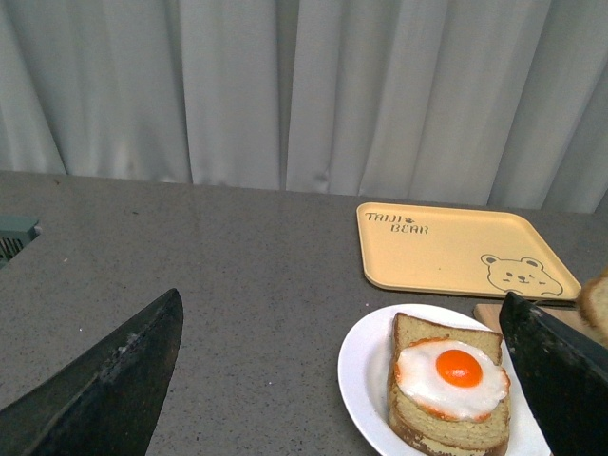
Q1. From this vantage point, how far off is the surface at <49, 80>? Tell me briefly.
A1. Measured from the camera, the surface at <49, 80> is 663 mm away.

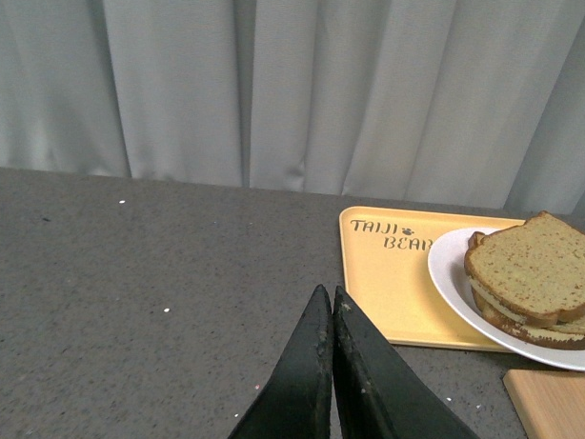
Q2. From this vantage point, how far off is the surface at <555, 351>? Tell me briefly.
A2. Measured from the camera, the surface at <555, 351> is 342 mm away.

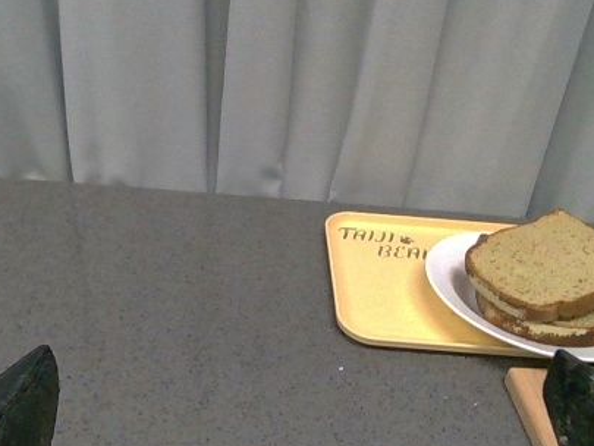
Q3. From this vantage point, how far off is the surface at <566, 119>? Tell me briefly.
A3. Measured from the camera, the surface at <566, 119> is 746 mm away.

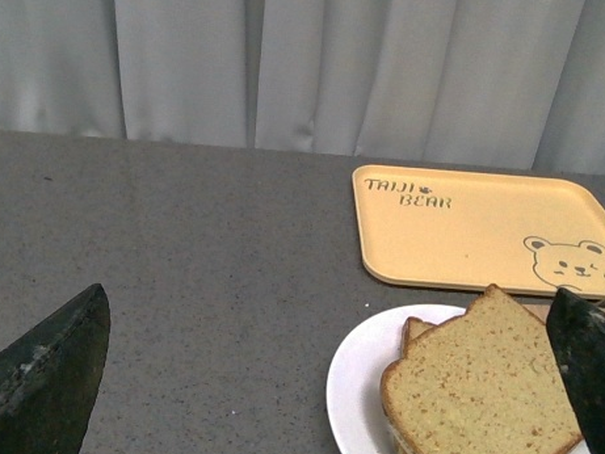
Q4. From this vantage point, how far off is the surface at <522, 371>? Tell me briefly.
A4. Measured from the camera, the surface at <522, 371> is 363 mm away.

